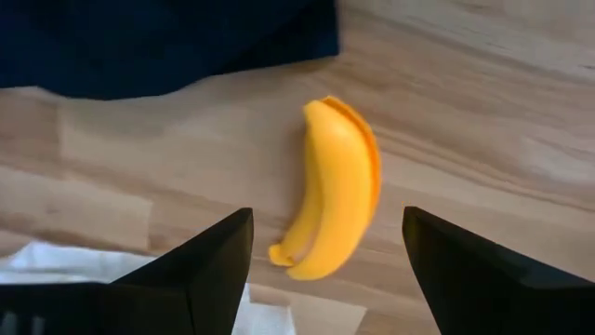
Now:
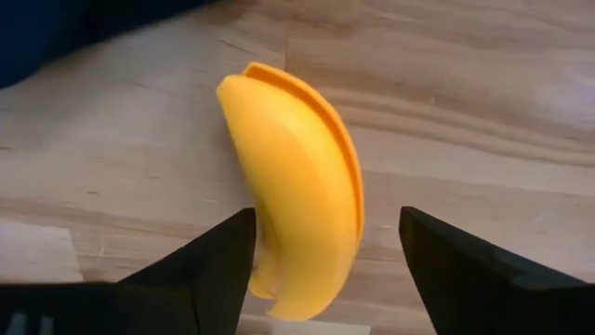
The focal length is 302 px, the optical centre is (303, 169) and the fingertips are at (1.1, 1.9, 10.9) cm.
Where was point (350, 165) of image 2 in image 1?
[375, 175]
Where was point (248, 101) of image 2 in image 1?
[326, 119]
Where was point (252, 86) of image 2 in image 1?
[328, 109]
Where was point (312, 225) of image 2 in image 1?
[344, 211]
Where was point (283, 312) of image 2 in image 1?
[301, 271]
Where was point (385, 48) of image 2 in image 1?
[406, 103]
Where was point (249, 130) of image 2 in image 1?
[325, 138]
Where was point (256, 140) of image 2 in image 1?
[328, 146]
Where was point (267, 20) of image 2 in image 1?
[333, 75]
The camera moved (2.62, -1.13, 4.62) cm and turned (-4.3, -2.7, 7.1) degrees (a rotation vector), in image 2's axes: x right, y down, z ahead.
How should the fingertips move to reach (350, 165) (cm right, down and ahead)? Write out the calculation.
Same point in image 1: (375, 175)
Lens distortion: small
Corrected for the turn = (375, 175) rotated by (4.3, 2.7, -7.1) degrees = (389, 142)
Parallax in x = 389 − 350 = 39 px
Pixels from centre = 389 − 303 = 86 px
Depth = (focal length × move right − pixels from centre × move ahead) ÷ parallax = (302 × 2.62 − 86 × 4.62) ÷ 39 = (791.24 − 397.32) ÷ 39 = 393.92 ÷ 39 = 10.1 cm
Right of the camera = (x − centre x) × depth ÷ focal length = (350 − 303) × 10.1 ÷ 302 = 1.6 cm
Down from the camera = (y − centre y) × depth ÷ focal length = (165 − 169) × 10.1 ÷ 302 = -0.1 cm
Offset = (right, down, depth) − fingertips = (1.6, -0.1, 10.1) − (1.1, 1.9, 10.9) = (0.5, -2.0, -0.8) cm
Would closing now pinch that exact spot? no
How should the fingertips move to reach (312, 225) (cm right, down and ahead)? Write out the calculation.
Same point in image 1: (344, 211)
Lens distortion: small
Corrected for the turn = (344, 211) rotated by (4.3, 2.7, -7.1) degrees = (362, 182)
Parallax in x = 362 − 312 = 50 px
Pixels from centre = 362 − 303 = 59 px
Depth = (focal length × move right − pixels from centre × move ahead) ÷ parallax = (302 × 2.62 − 59 × 4.62) ÷ 50 = (791.24 − 272.58) ÷ 50 = 518.66 ÷ 50 = 10.4 cm
Right of the camera = (x − centre x) × depth ÷ focal length = (312 − 303) × 10.4 ÷ 302 = 0.3 cm
Down from the camera = (y − centre y) × depth ÷ focal length = (225 − 169) × 10.4 ÷ 302 = 1.9 cm
Offset = (right, down, depth) − fingertips = (0.3, 1.9, 10.4) − (1.1, 1.9, 10.9) = (-0.8, 0.0, -0.5) cm
Would closing now pinch that exact spot? yes
